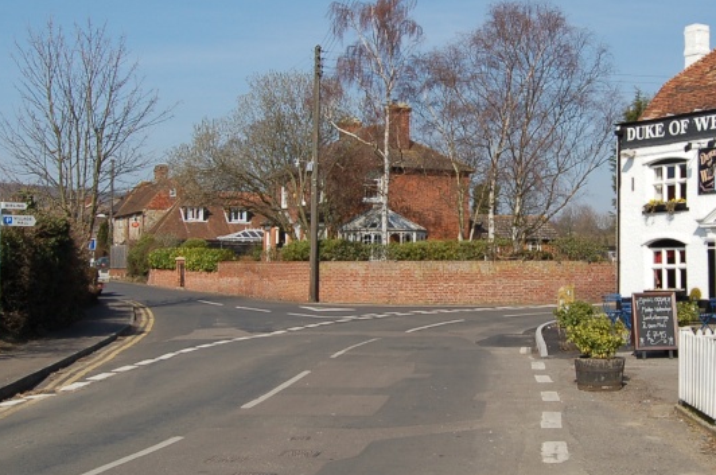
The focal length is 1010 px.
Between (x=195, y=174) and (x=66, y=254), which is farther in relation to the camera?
(x=195, y=174)

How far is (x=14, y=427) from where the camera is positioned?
12821 mm

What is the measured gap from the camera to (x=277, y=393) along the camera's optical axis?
15.1 meters

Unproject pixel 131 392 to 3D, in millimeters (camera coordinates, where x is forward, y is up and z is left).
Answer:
(15803, -2322, 3384)

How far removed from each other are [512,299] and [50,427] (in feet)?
102

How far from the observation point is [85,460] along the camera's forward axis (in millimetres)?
10342

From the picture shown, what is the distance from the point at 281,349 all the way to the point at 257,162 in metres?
33.2

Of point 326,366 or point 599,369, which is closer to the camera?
point 599,369

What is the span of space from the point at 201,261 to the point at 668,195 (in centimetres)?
3356

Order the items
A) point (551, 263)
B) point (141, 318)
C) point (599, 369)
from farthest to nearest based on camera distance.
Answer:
point (551, 263), point (141, 318), point (599, 369)

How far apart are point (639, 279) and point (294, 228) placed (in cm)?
2805

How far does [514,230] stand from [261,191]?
1596 cm

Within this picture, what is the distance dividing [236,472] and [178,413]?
402 centimetres

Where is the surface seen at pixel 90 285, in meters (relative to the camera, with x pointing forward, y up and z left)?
(37.51, -1.71, 9.47)

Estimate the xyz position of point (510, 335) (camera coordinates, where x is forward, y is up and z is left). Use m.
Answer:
(25.25, -2.46, -3.84)

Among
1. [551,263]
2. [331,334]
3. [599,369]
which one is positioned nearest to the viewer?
[599,369]

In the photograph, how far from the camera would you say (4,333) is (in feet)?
75.6

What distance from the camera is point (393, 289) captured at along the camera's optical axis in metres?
42.9

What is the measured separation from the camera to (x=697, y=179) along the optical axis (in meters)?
28.6

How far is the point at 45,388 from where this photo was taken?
55.2ft

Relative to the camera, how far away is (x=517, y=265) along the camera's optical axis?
4210 cm

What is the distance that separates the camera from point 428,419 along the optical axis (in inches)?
494

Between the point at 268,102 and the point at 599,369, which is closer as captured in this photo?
the point at 599,369
